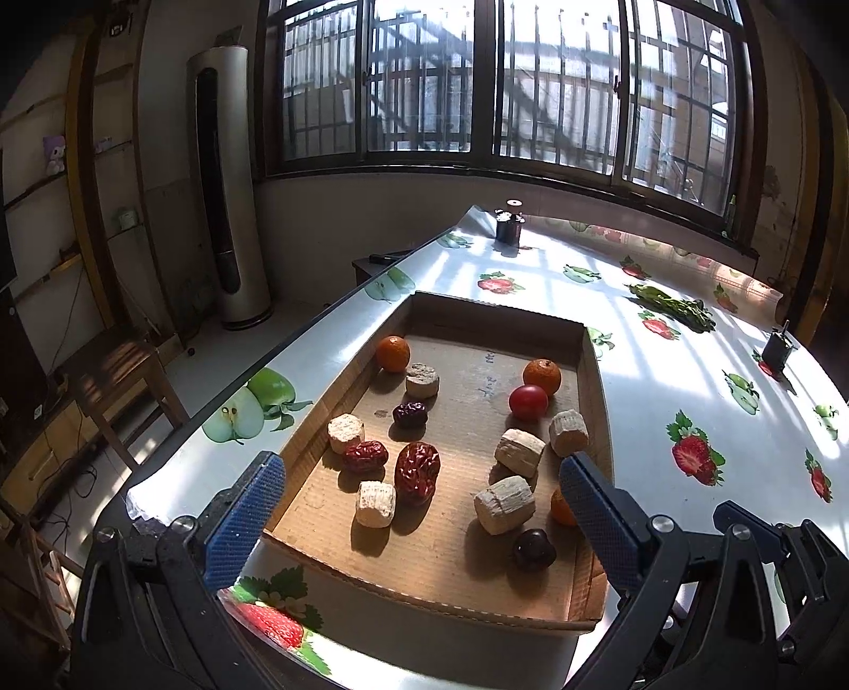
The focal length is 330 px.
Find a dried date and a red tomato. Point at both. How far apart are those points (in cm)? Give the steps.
Dried date: pixel (411, 415), depth ≈ 24.3 cm
Red tomato: pixel (529, 401), depth ≈ 24.5 cm
Difference across the image ≈ 9.2 cm
Depth difference = 24.5 - 24.3 = 0.2 cm
Straight-line distance = √(difference across the image² + depth difference²) = √(9.2² + 0.2²) = 9.2 cm
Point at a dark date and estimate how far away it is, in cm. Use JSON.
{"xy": [417, 468], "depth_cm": 19.4}
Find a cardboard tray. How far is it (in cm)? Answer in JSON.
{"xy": [434, 559], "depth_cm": 16.7}
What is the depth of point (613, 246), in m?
0.62
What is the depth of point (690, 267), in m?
0.54
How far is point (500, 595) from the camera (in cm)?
14.6
